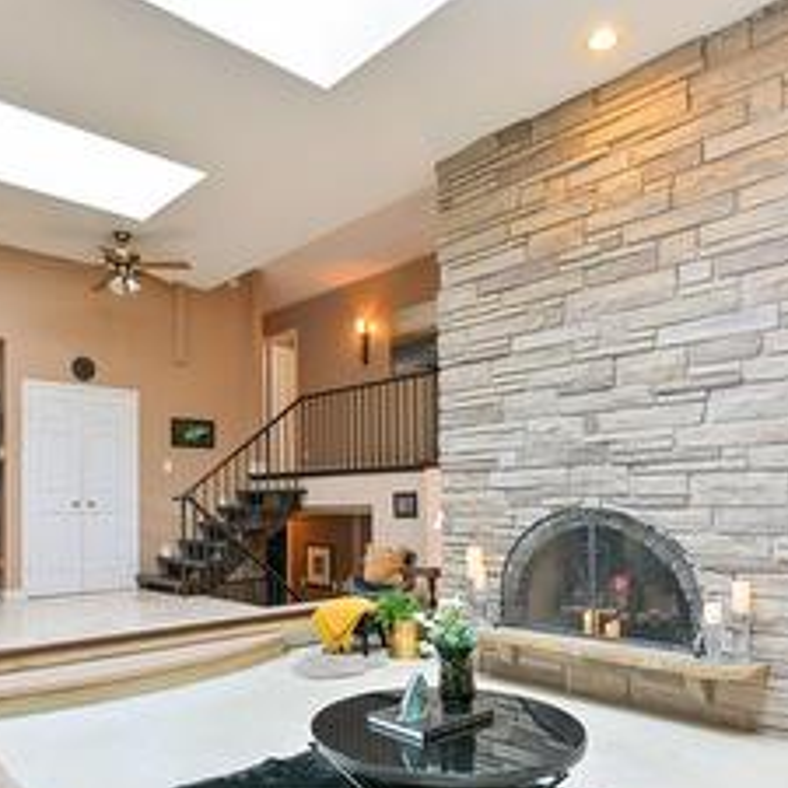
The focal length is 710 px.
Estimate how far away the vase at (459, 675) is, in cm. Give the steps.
Endpoints: (456, 647), (457, 712)
Physical size: about 22.5 cm
Size in the image = sqrt((457 - 456)^2 + (712 - 647)^2) = 65 px
Depth = focal length * physical size / size in the image = 710 * 22.5 / 65 = 245.8 cm
